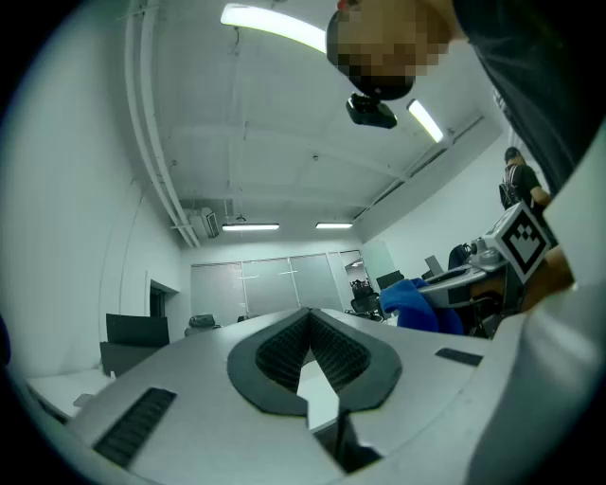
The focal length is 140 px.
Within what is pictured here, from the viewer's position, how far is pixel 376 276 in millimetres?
4226

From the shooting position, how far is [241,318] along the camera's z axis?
1.619 metres

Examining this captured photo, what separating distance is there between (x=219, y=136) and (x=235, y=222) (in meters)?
1.985

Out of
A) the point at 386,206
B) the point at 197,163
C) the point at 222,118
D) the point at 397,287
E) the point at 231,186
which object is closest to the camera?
the point at 397,287

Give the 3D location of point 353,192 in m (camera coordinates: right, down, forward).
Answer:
(1.293, -1.306, 3.729)

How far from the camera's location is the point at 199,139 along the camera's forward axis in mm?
1545

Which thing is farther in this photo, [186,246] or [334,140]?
[186,246]

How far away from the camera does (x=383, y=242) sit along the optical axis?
4070 mm

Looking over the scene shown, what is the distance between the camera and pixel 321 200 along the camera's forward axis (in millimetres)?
3546

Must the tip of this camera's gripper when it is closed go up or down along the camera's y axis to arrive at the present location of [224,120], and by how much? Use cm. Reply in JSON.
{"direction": "up", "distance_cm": 165.0}

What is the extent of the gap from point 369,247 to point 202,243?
483.1 cm

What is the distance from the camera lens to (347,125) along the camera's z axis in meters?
1.954

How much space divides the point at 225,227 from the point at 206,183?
37.84 inches

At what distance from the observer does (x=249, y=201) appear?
3164mm

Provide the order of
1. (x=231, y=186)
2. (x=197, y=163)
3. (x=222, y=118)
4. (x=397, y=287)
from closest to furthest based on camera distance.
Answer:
(x=397, y=287) < (x=222, y=118) < (x=197, y=163) < (x=231, y=186)

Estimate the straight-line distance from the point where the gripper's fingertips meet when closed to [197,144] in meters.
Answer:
2.669

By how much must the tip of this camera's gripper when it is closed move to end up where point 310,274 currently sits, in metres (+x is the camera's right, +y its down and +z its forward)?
(0.081, 0.833, 3.527)

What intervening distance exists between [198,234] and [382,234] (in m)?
5.005

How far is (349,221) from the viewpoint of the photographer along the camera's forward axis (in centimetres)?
492.1

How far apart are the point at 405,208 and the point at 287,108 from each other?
3.645 m

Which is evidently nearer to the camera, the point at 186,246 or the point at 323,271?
the point at 186,246

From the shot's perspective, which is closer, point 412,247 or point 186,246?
point 186,246

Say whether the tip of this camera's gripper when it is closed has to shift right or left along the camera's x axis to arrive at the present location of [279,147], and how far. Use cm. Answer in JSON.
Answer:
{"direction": "left", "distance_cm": 46.6}

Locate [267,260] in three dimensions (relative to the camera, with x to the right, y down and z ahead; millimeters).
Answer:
(-954, 487, 3393)

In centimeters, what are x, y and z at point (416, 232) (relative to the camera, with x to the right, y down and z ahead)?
(284.0, -19.6, 318.4)

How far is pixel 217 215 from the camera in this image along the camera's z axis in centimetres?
326.2

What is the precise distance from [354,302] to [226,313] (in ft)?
8.186
